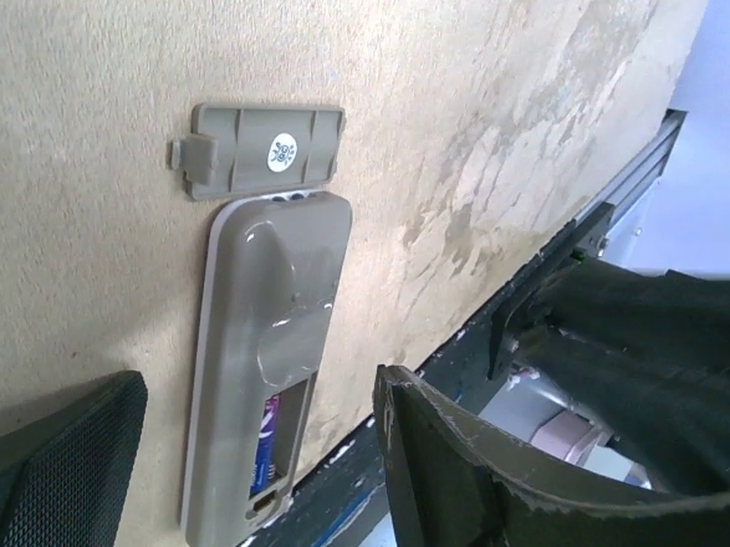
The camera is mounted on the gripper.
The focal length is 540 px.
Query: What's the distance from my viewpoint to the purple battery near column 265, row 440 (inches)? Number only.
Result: 6.9
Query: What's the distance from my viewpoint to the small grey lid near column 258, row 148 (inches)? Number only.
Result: 5.7
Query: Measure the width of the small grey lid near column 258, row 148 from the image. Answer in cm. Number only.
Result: 2.4
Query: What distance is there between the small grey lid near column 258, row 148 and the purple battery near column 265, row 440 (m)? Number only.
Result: 0.093
